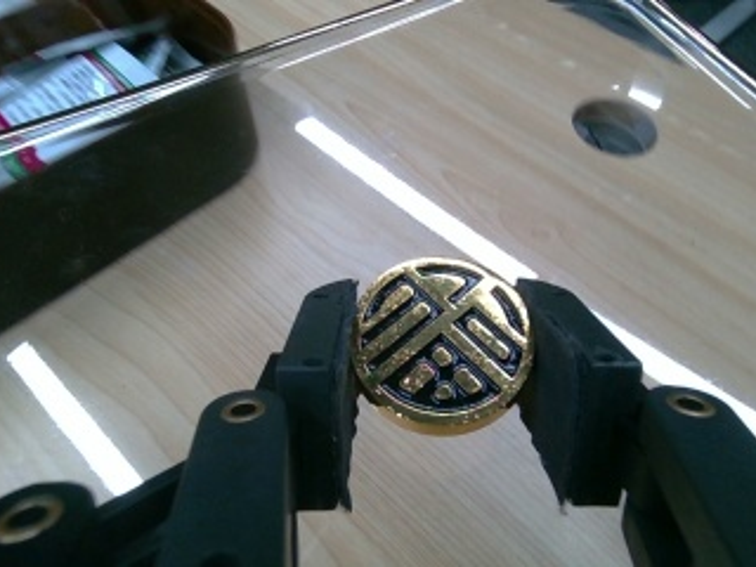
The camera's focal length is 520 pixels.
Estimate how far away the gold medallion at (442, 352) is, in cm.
9.7
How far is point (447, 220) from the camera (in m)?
0.261
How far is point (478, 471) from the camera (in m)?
0.197
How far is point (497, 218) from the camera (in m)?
0.262
